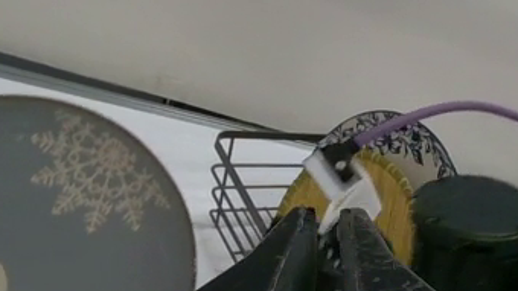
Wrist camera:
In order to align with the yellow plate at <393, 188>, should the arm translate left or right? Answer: right
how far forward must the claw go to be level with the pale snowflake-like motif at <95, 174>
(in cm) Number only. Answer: 13.4
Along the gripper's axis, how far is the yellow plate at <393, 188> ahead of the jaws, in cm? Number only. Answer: 23.7
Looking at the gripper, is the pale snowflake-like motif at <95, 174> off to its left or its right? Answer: left
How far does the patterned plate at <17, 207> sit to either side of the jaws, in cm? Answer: left by 18.7
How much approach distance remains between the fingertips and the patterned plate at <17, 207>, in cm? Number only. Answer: 11.1
